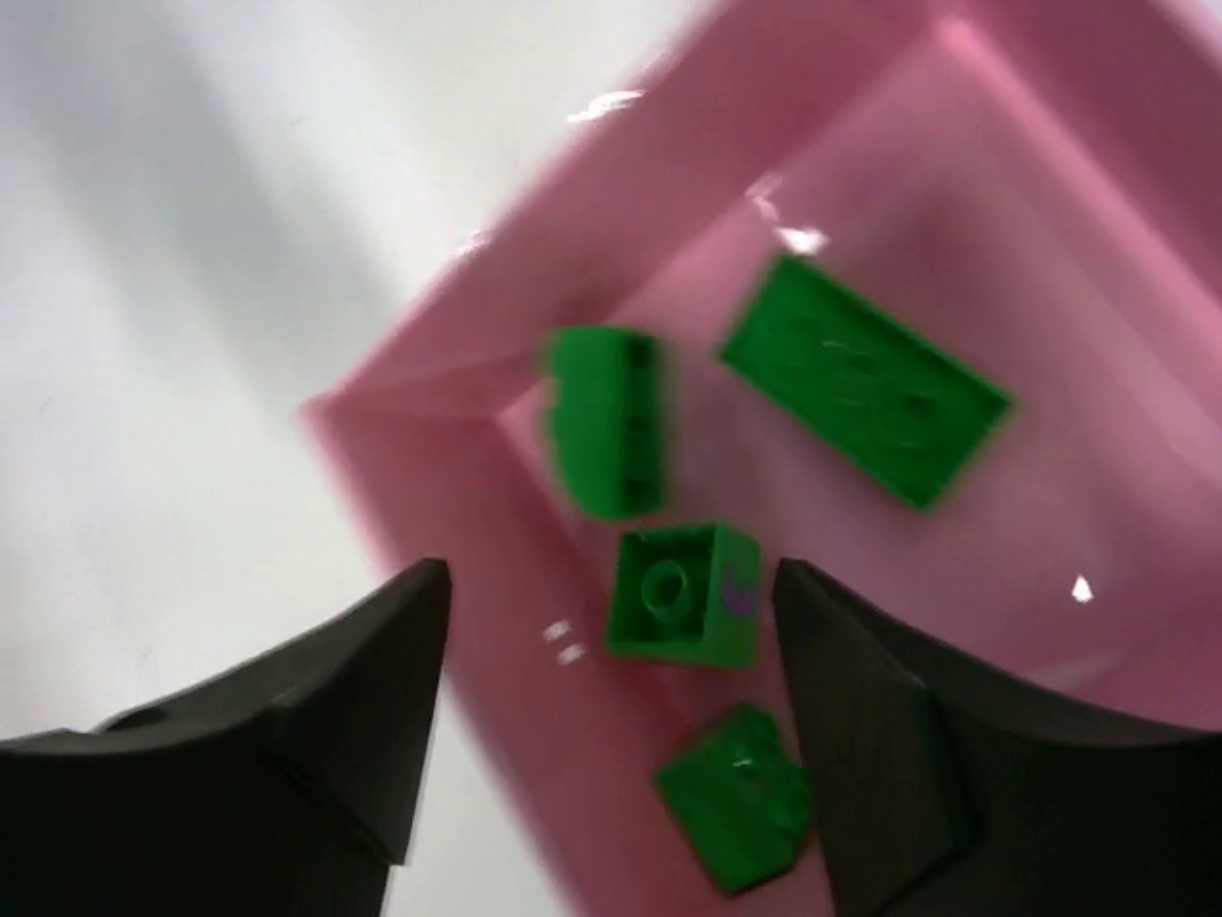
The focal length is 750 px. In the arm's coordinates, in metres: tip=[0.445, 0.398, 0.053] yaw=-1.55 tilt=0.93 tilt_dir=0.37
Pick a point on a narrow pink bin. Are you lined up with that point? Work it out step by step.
Narrow pink bin: at (999, 163)
Where the gripper would land, going straight down: (680, 555)
Offset right in the picture: about 0.072 m
Offset up in the picture: about 0.092 m
Picture right, in the arm's axes = (cos(yaw), sin(yaw)) = (cos(-1.55), sin(-1.55)) = (0.021, -1.000)
Picture up, in the arm's axes = (-sin(yaw), cos(yaw)) = (1.000, 0.021)
Move = offset right * picture right + offset up * picture up = 0.072 * (0.021, -1.000) + 0.092 * (1.000, 0.021) = (0.094, -0.070) m
Target = tip + move = (0.445, 0.398) + (0.094, -0.070) = (0.539, 0.328) m
Distance to move = sqrt(0.094^2 + (-0.070)^2) = 0.117 m
Lined up (within 0.02 m)? 0.117 >= 0.02, so no
